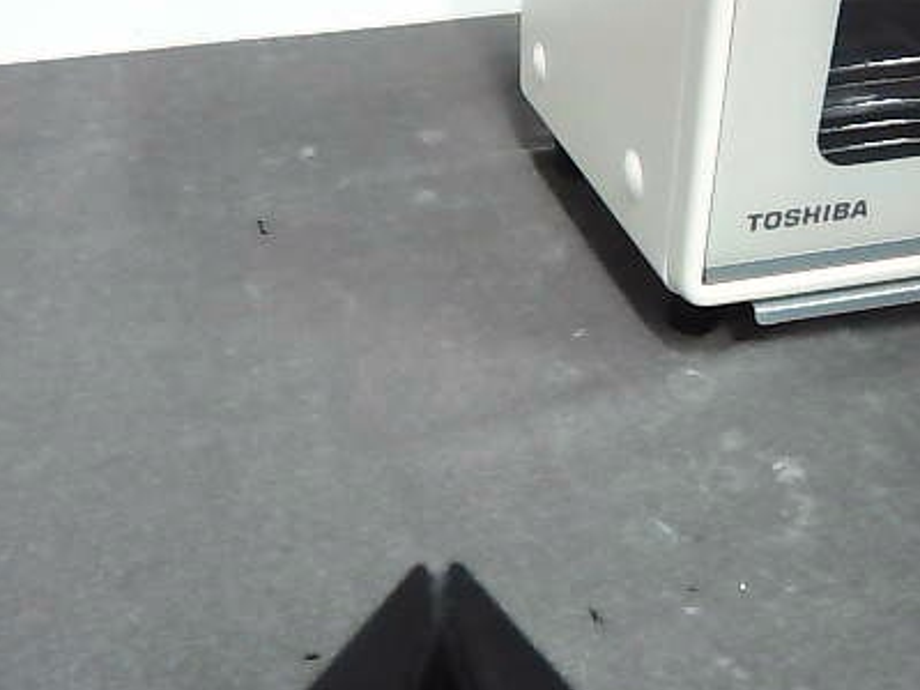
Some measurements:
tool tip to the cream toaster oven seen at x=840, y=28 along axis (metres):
0.217
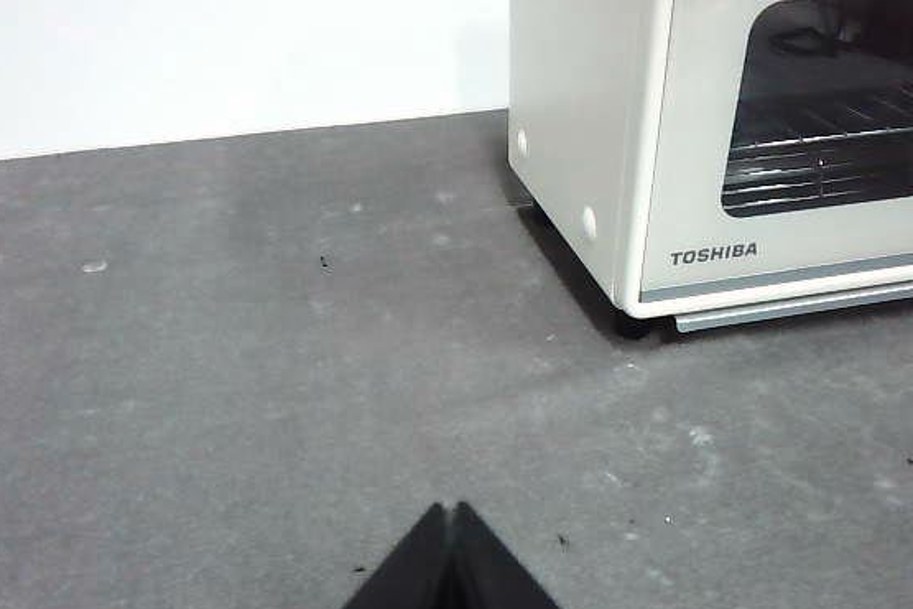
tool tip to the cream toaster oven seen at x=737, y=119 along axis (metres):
0.217
